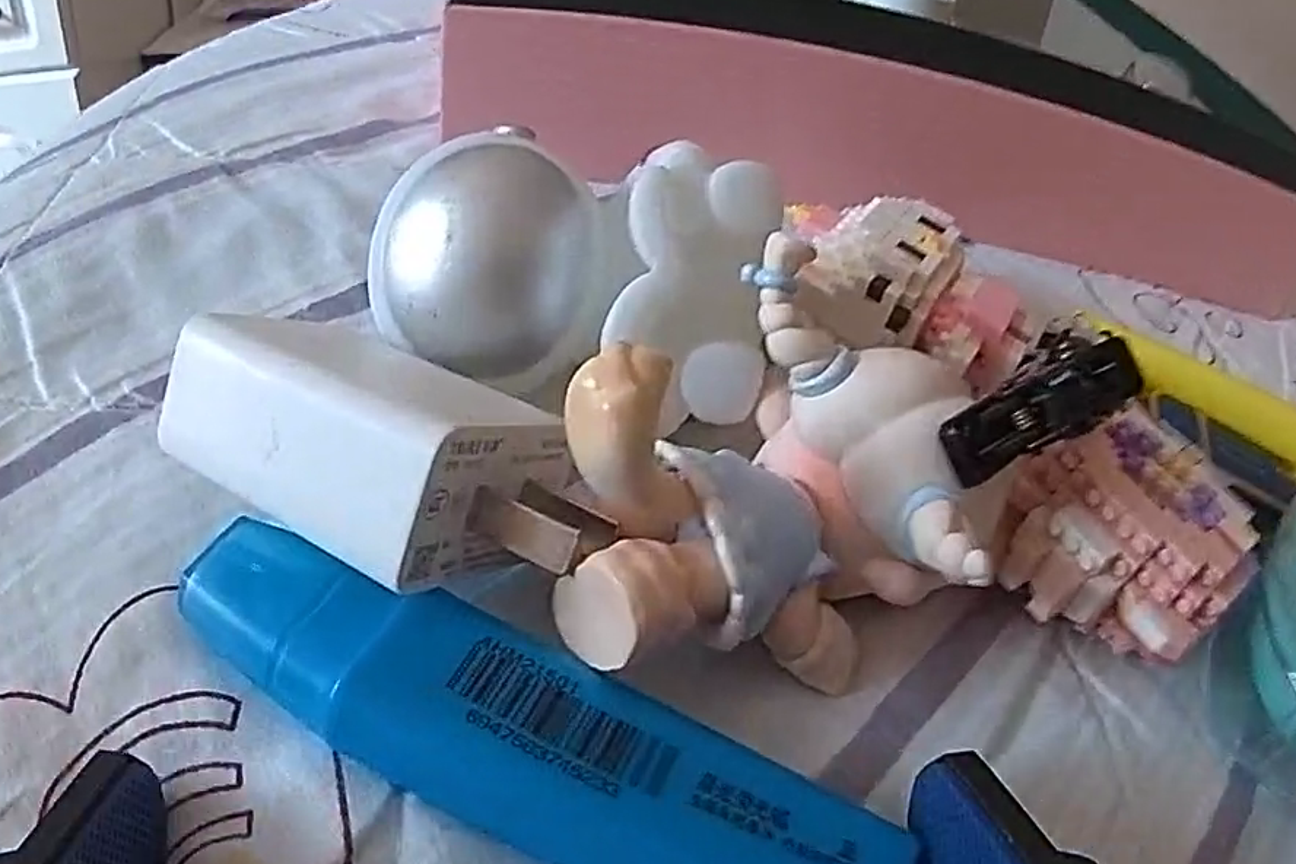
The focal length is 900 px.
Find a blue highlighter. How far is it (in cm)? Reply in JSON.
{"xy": [489, 723], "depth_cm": 10.4}
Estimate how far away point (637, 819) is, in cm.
9.8
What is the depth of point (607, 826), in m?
0.098
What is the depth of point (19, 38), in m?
0.833
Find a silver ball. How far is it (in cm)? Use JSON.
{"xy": [489, 235], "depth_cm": 14.2}
